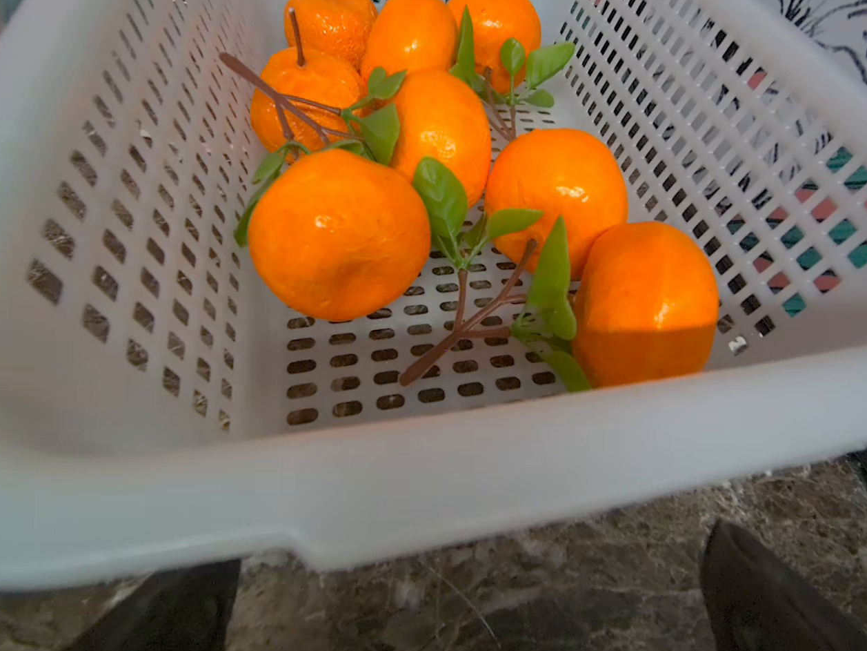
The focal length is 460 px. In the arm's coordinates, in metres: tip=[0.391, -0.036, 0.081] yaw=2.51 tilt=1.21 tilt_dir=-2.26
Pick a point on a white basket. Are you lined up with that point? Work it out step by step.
White basket: pixel (27, 311)
Where the gripper would land if lowered straight down: (472, 545)
Offset right in the image: about -0.084 m
Offset up in the image: about 0.024 m
Image right, in the arm's axes = (cos(yaw), sin(yaw)) = (cos(2.51), sin(2.51)) = (-0.807, 0.590)
Image up, in the arm's axes = (-sin(yaw), cos(yaw)) = (-0.590, -0.807)
Move = offset right * image right + offset up * image up = -0.084 * (-0.807, 0.590) + 0.024 * (-0.590, -0.807) = (0.054, -0.069) m
New position = tip + move = (0.391, -0.036) + (0.054, -0.069) = (0.445, -0.105) m
Length of the move = sqrt(0.054^2 + (-0.069)^2) = 0.088 m
Lined up (within 0.02 m)? 0.088 >= 0.02, so no
